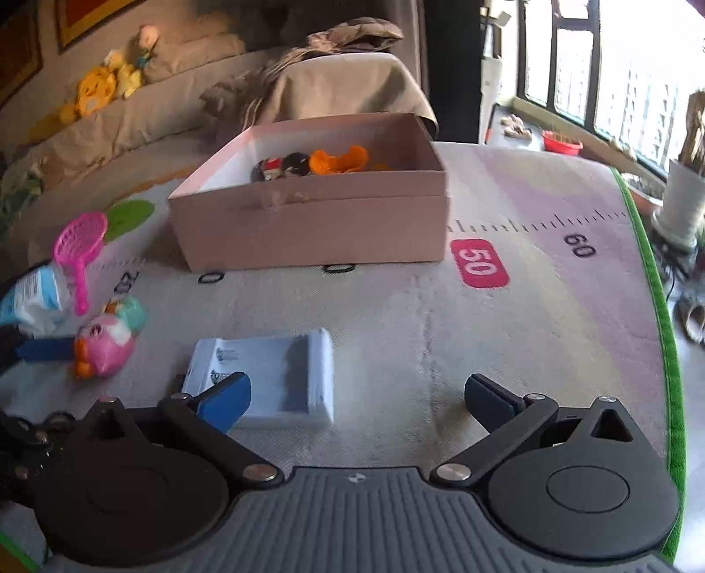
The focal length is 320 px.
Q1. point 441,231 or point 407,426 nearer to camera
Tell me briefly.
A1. point 407,426

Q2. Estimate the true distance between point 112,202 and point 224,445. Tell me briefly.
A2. Estimated: 87.1 centimetres.

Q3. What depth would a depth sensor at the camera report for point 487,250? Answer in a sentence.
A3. I'd estimate 23.5 centimetres.

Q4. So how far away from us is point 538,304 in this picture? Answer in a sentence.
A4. I'd say 18.9 centimetres.

